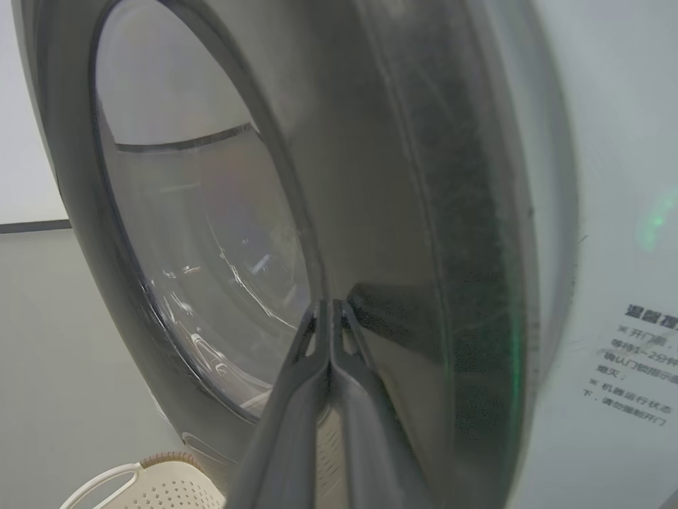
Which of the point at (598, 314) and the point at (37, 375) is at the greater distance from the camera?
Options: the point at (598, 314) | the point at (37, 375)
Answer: the point at (37, 375)
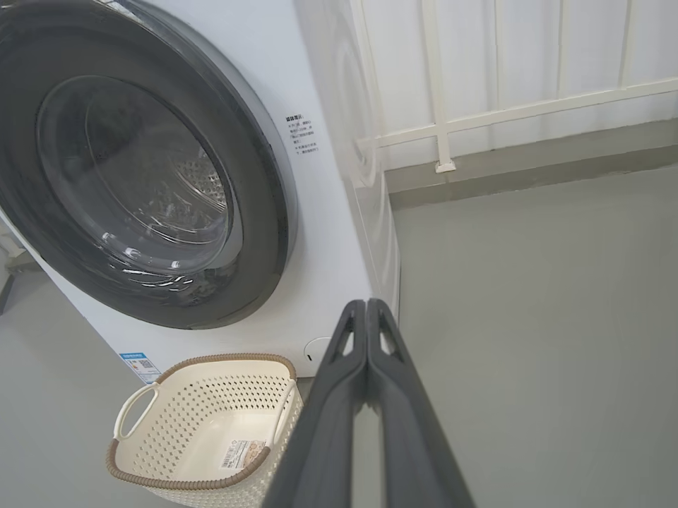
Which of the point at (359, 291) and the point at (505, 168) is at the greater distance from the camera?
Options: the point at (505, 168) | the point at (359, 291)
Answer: the point at (505, 168)
